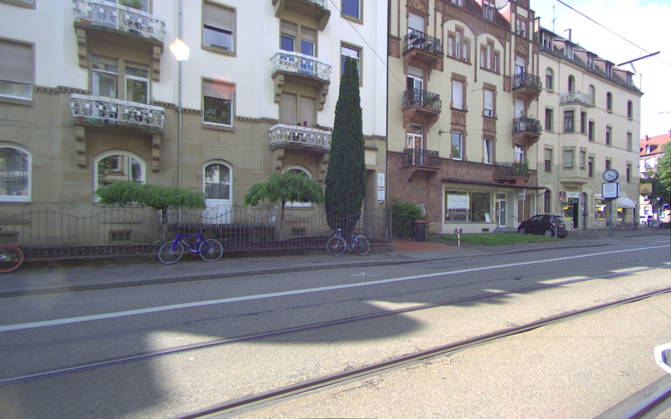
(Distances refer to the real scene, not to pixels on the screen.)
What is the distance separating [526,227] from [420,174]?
29.2ft

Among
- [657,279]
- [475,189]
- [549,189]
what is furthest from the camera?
[549,189]

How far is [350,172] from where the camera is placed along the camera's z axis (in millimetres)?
13245

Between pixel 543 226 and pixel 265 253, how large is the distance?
2054cm

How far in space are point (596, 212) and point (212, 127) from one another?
40.5 meters

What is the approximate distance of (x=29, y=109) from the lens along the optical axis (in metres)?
12.7

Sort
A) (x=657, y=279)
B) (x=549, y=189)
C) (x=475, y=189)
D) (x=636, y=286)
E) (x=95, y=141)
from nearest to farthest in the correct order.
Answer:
1. (x=636, y=286)
2. (x=657, y=279)
3. (x=95, y=141)
4. (x=475, y=189)
5. (x=549, y=189)

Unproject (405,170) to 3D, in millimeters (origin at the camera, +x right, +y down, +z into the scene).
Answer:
(4192, -2481, 21531)

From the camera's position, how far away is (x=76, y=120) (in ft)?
40.6

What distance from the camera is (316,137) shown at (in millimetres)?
18238

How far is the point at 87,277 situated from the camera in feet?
23.8

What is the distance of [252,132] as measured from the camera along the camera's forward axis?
1699 centimetres

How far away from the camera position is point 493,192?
26.7 meters

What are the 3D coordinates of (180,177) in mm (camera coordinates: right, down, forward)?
(-7034, -1487, 15377)

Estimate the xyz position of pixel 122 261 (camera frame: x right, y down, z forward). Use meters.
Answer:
(-5.66, 1.24, 9.04)

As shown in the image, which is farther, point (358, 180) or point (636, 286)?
point (358, 180)

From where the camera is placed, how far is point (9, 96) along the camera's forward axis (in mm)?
12327

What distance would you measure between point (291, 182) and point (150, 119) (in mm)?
6904

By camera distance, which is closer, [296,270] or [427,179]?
[296,270]

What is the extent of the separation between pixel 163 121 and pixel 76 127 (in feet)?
10.2

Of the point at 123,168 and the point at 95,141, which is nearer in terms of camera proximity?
the point at 95,141

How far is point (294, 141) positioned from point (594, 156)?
110 feet

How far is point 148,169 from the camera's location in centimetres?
1436
